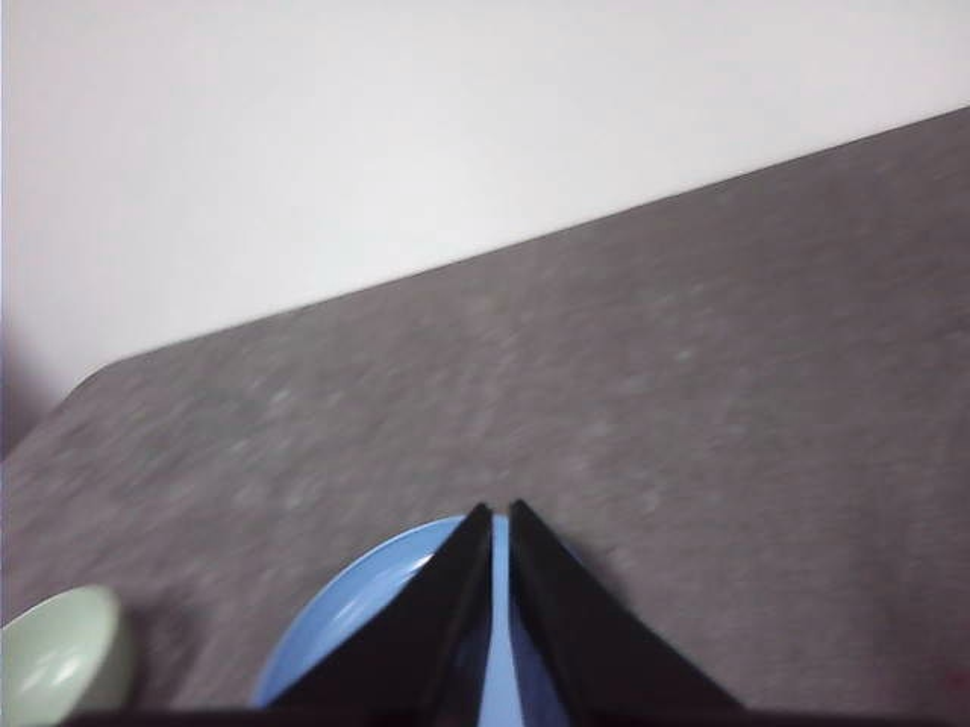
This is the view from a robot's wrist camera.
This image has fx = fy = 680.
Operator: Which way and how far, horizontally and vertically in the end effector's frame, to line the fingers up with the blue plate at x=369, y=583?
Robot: Move the gripper 7.9 centimetres left and 20.8 centimetres down.
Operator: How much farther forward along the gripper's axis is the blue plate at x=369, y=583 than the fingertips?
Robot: About 23.9 centimetres along the axis.
